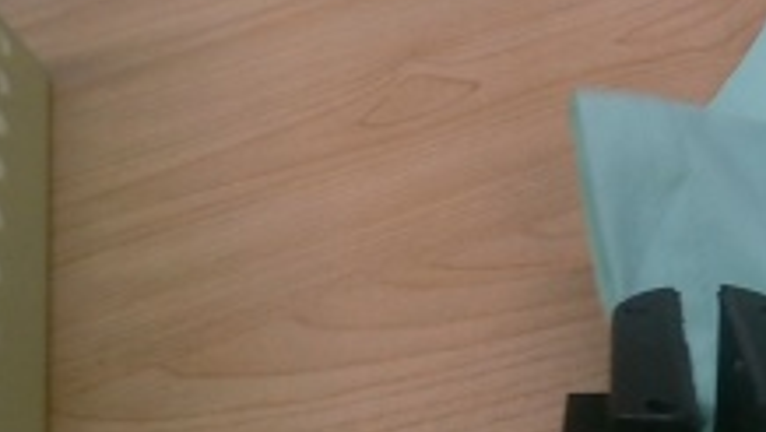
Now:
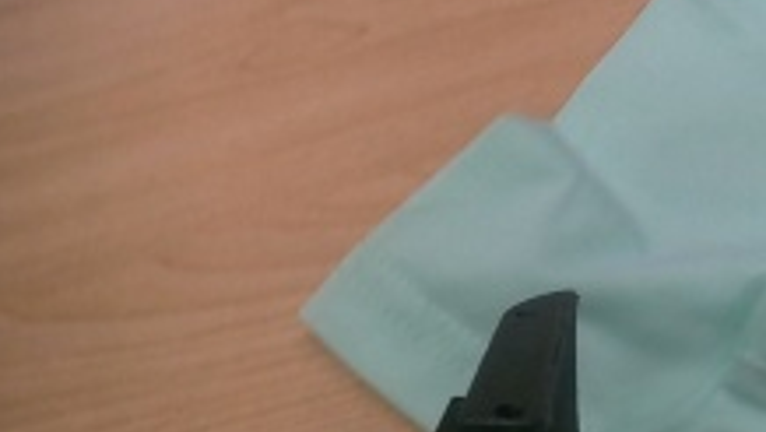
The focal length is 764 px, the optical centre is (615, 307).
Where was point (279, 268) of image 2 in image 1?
[409, 328]
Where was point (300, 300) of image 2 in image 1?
[430, 360]
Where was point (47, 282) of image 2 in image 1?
[195, 339]
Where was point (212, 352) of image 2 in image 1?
[351, 411]
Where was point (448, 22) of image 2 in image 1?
[556, 78]
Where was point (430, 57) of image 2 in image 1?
[541, 114]
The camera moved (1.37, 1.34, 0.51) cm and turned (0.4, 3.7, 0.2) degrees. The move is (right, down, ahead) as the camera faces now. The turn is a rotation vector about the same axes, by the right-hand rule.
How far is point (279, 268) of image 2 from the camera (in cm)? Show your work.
Match in image 1: (409, 328)
Lens distortion: small
Without the rotation = (409, 328) rotated by (-0.4, -3.7, -0.2) degrees = (355, 335)
Shift in x = 355 − 279 = 76 px
Pixels from centre = 355 − 615 = -260 px
Depth = (focal length × move right − pixels from centre × move ahead) ÷ shift = (764 × 1.37 − (-260) × 0.51) ÷ 76 = (1046.68 − (-132.6)) ÷ 76 = 1179.28 ÷ 76 = 15.5 cm
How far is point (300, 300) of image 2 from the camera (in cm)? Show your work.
Match in image 1: (430, 360)
Lens distortion: small
Without the rotation = (430, 360) rotated by (-0.4, -3.7, -0.2) degrees = (377, 367)
Shift in x = 377 − 300 = 77 px
Pixels from centre = 377 − 615 = -238 px
Depth = (focal length × move right − pixels from centre × move ahead) ÷ shift = (764 × 1.37 − (-238) × 0.51) ÷ 77 = (1046.68 − (-121.38)) ÷ 77 = 1168.06 ÷ 77 = 15.2 cm
